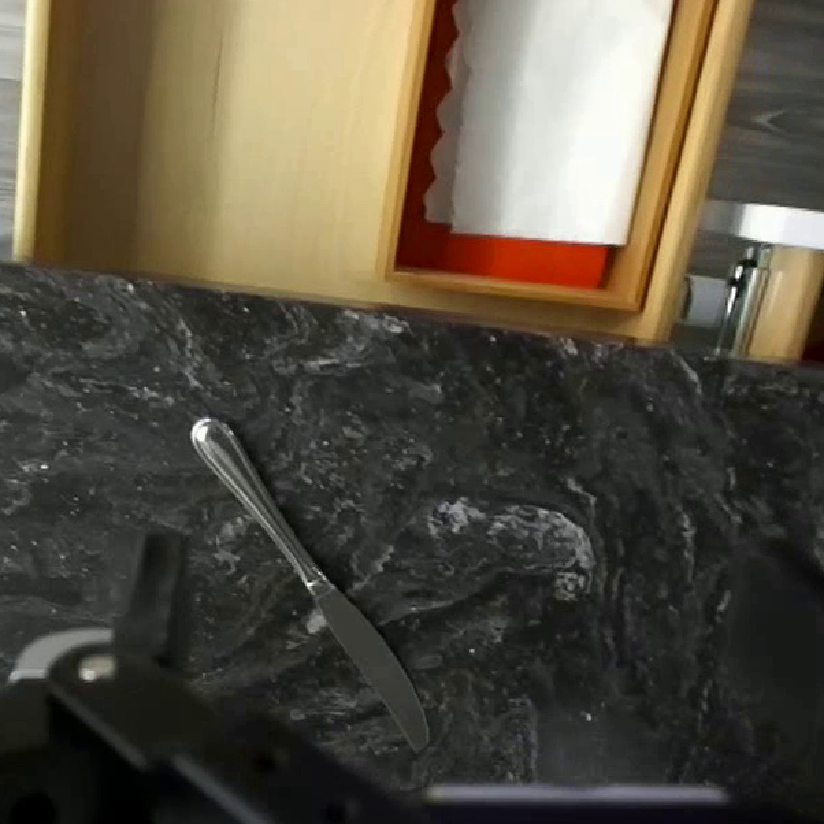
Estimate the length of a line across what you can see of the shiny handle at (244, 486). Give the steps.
Real size ≈ 11.1 cm
Opposite edges: (200, 420), (314, 591)
Size in pixels = √((314 − 200)² + (591 − 420)²) = 206 px
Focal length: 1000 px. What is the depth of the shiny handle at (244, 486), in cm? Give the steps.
Depth = focal length × real size ÷ size in pixels = 1000 × 11.1 ÷ 206 = 53.9 cm
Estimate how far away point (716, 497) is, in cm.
52.6
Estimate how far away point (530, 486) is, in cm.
52.8
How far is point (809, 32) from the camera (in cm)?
124.9
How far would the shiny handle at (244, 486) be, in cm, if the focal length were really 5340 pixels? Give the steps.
Depth = focal length × real size ÷ size in pixels = 5340 × 11.1 ÷ 206 = 287.7 cm
